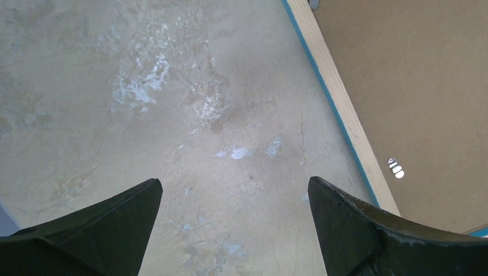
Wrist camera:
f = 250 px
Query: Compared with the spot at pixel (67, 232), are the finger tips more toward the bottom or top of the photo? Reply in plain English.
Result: The finger tips are nearer the top of the photo than the spot at pixel (67, 232).
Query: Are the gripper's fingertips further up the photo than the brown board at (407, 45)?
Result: No.
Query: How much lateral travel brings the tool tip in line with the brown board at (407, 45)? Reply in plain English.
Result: To be in line with the brown board, the fingertips should slide 14.8 cm right.
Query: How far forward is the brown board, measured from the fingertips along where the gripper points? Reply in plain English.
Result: In the pointing direction, the distance still to close between the jaws and the brown board is 12.4 cm.
